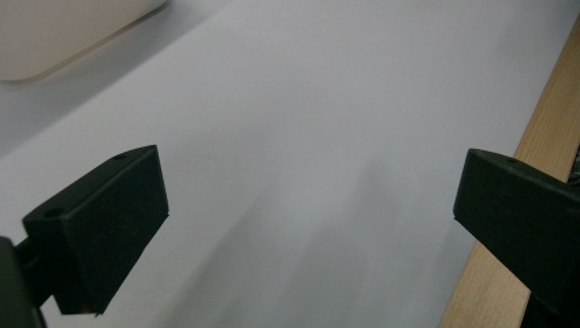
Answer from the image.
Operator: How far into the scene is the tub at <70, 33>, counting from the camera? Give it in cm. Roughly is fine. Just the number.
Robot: 18
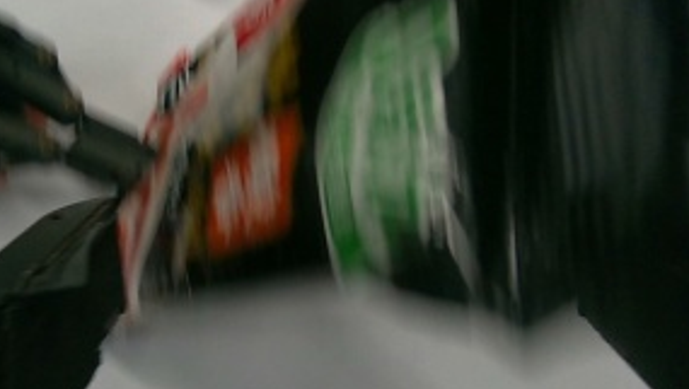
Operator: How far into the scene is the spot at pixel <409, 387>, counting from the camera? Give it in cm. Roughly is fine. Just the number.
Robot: 19
